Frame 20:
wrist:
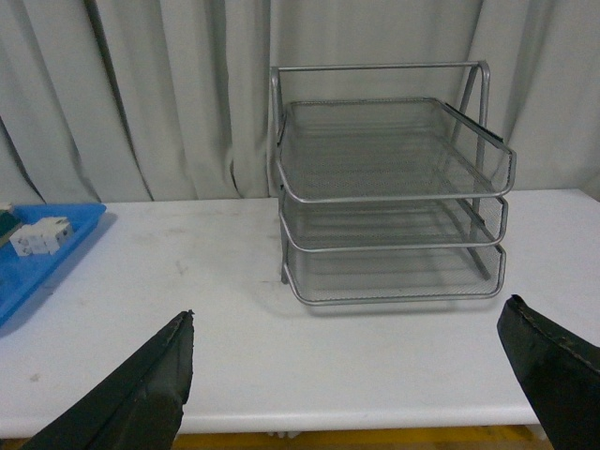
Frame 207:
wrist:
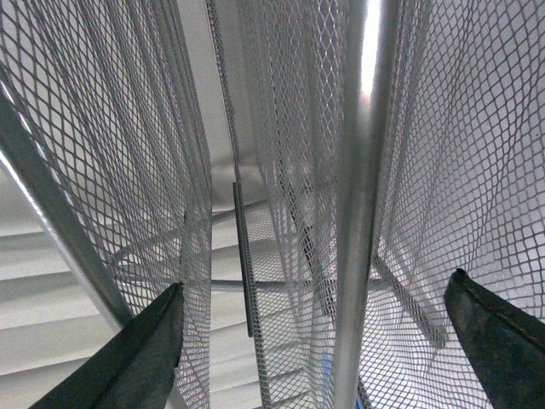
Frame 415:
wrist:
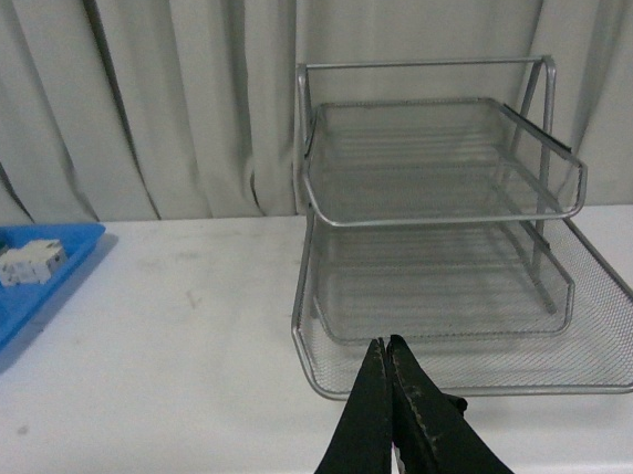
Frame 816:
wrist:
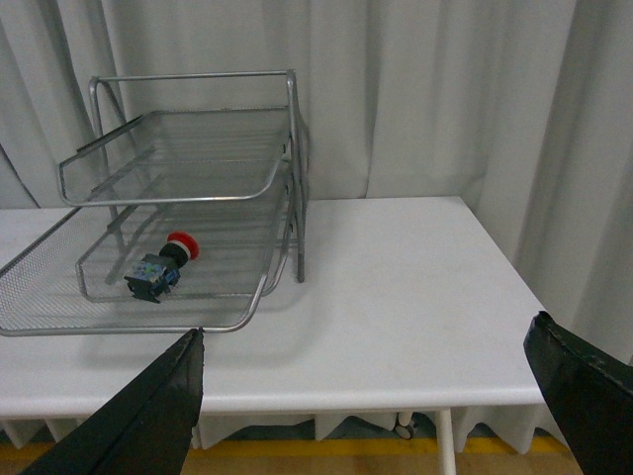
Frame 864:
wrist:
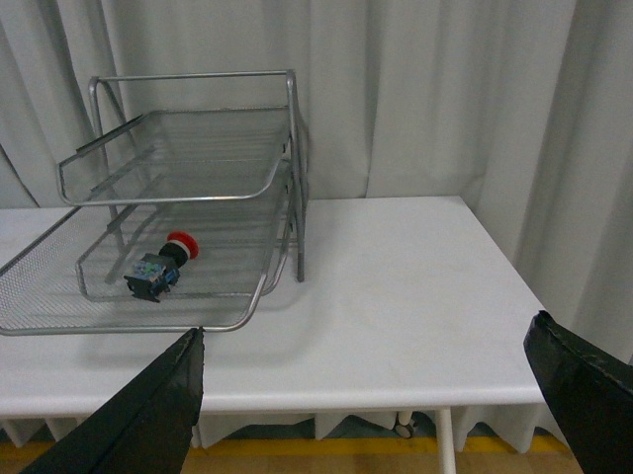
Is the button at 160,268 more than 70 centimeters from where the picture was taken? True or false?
false
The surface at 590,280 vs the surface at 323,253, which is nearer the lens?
the surface at 323,253
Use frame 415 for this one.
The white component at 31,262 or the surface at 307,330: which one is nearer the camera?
the surface at 307,330
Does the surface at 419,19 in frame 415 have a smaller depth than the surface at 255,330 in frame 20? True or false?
false
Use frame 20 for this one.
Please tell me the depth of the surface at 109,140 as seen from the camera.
66.6 centimeters
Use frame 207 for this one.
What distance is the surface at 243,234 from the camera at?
34.2 centimeters
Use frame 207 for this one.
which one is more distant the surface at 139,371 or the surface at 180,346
the surface at 180,346
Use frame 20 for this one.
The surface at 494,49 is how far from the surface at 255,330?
57.3 centimeters
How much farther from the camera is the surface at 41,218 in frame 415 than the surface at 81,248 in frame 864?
26.5 centimeters
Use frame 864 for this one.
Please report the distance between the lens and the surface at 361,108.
68.1 centimeters
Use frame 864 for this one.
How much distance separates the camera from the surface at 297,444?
103.7 centimeters
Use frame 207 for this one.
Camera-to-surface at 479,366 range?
8.8 centimeters
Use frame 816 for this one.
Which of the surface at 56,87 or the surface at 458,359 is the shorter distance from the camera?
the surface at 458,359
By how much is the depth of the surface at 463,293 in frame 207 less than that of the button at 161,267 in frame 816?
30.0 centimeters
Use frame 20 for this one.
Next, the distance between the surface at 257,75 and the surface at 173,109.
17.0 centimeters
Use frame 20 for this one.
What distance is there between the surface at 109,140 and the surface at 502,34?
68.3 centimeters
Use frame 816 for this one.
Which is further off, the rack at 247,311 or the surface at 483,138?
the surface at 483,138
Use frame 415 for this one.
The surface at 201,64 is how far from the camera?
61.5 centimeters
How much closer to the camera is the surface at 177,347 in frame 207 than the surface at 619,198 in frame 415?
61.4 centimeters
